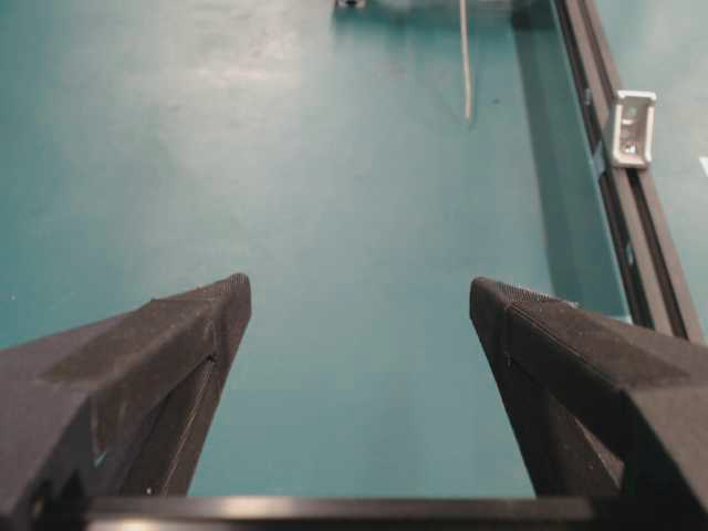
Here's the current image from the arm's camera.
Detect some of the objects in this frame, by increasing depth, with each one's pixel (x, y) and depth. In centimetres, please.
black metal rail: [654, 279], 32.7 cm
white plastic bracket: [630, 133], 36.8 cm

